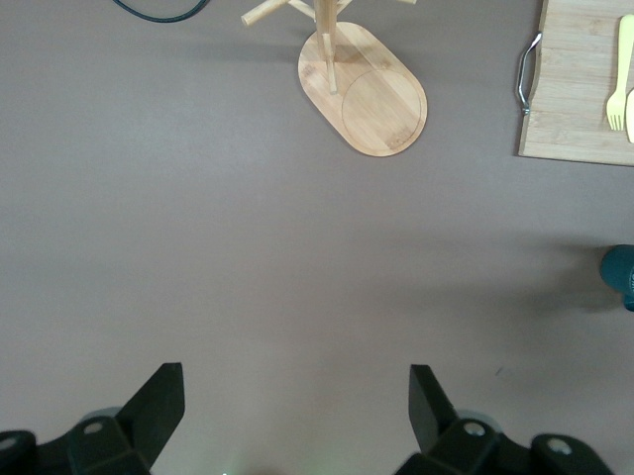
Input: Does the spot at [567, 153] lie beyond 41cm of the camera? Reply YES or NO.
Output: YES
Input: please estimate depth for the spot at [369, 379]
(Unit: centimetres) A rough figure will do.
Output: 65cm
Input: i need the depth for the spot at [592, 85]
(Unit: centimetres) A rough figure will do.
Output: 56cm
